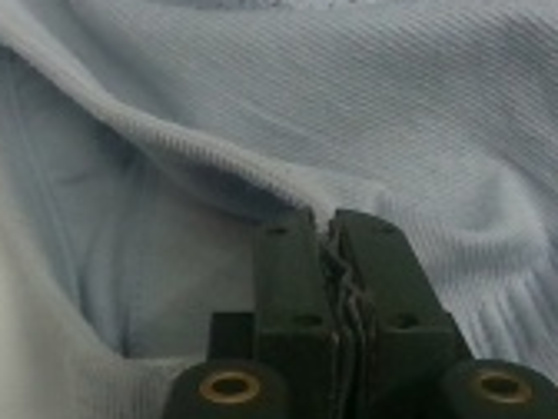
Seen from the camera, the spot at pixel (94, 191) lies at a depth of 6.3in.
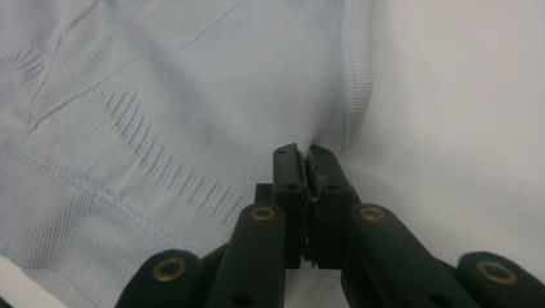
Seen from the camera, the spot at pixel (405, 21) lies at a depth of 7.0in.
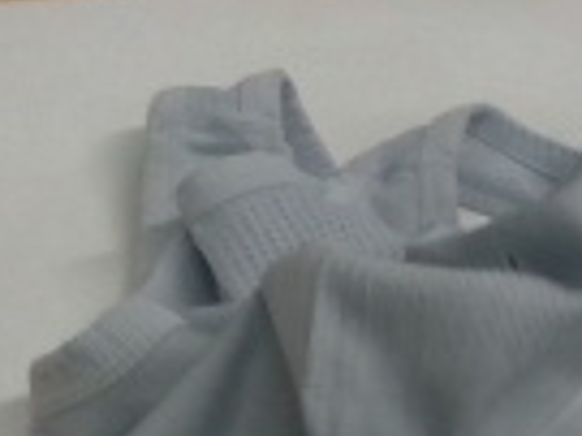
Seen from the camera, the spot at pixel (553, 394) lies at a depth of 7.7in.
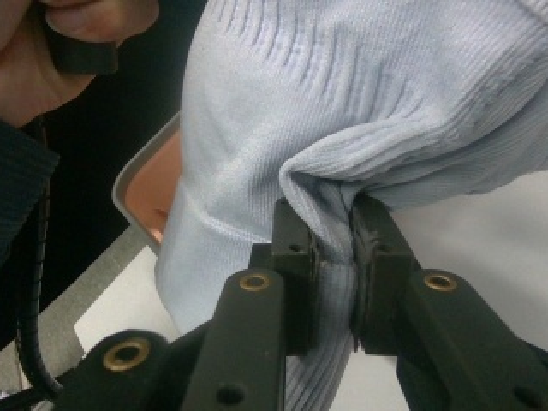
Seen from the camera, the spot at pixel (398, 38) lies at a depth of 3.4in.
